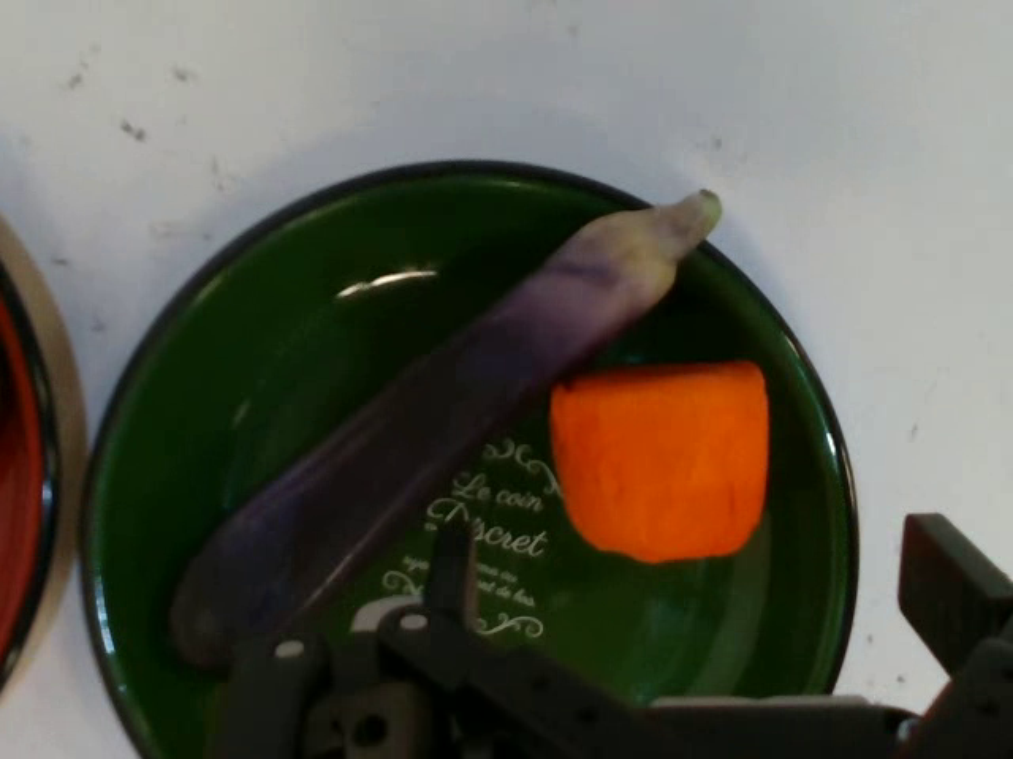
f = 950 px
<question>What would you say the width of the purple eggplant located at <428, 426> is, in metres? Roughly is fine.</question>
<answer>0.03 m.</answer>
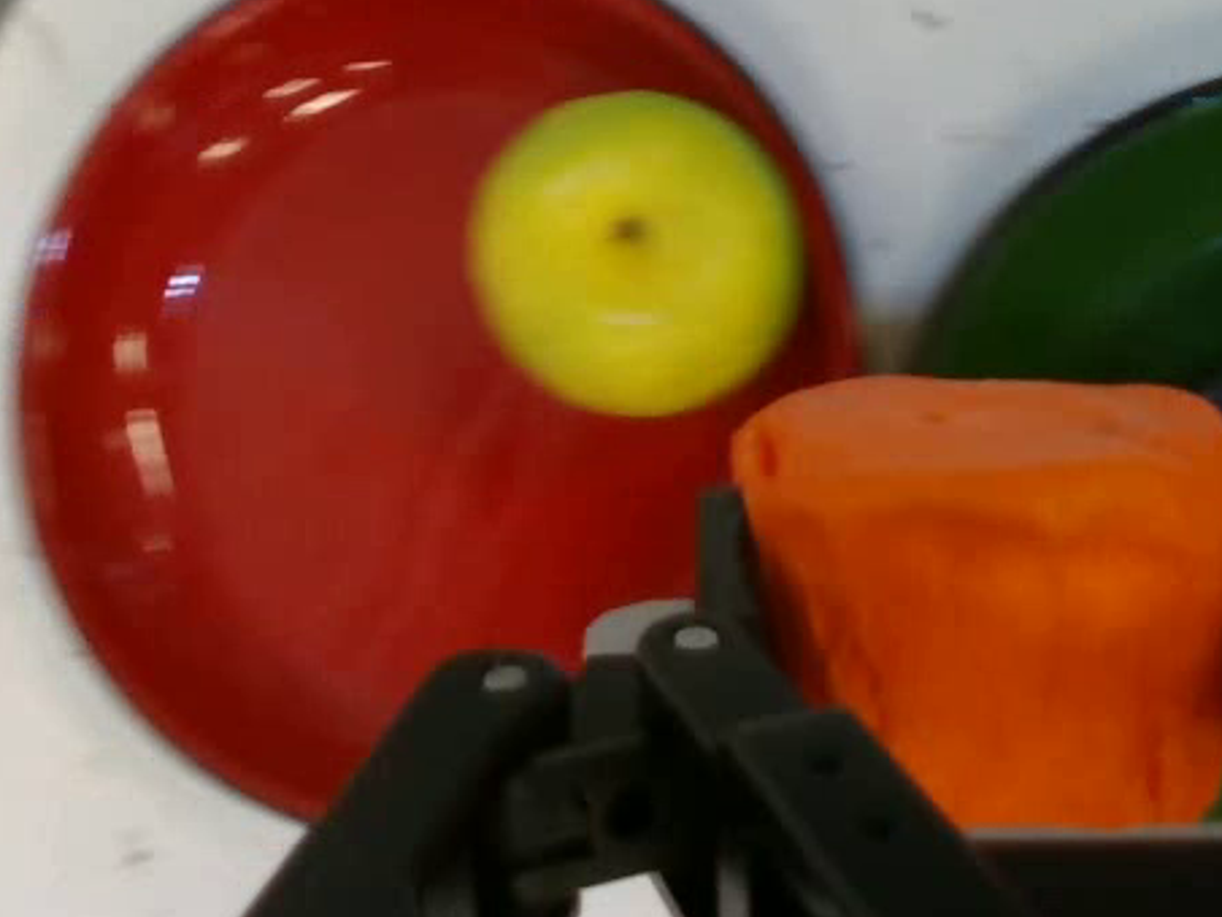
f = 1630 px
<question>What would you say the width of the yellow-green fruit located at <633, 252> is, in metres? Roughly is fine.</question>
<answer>0.08 m.</answer>
